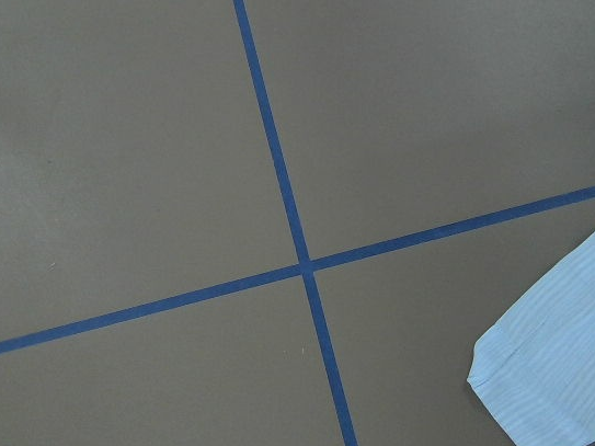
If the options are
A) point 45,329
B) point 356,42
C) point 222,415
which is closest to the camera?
point 222,415

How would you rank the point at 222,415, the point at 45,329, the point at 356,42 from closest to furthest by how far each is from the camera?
the point at 222,415, the point at 45,329, the point at 356,42

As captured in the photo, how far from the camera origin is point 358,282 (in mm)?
438

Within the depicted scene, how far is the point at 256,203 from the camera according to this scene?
18.20 inches

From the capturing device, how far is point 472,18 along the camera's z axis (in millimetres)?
487

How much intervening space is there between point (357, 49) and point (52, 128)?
303mm

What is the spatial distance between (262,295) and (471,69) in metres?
0.285

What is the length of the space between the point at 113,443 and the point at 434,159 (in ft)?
1.208

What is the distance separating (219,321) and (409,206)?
0.636 ft

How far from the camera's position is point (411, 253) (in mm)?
440

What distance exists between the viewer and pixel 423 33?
48.8cm

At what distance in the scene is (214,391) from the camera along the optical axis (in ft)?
1.401

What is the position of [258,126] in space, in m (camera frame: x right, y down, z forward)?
(-0.037, -0.090, 0.479)

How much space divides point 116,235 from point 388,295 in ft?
0.817

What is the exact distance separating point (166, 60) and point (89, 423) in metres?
0.338

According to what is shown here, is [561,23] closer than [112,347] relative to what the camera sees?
No

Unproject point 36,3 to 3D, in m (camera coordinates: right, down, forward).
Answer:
(-0.267, -0.225, 0.530)

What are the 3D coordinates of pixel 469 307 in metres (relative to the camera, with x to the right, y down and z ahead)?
(0.145, 0.071, 0.426)

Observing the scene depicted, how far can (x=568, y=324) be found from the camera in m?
0.413

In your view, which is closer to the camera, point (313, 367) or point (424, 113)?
point (313, 367)

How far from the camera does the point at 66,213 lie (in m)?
0.475

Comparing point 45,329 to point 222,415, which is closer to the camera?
point 222,415

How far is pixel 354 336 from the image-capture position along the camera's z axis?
1.404ft
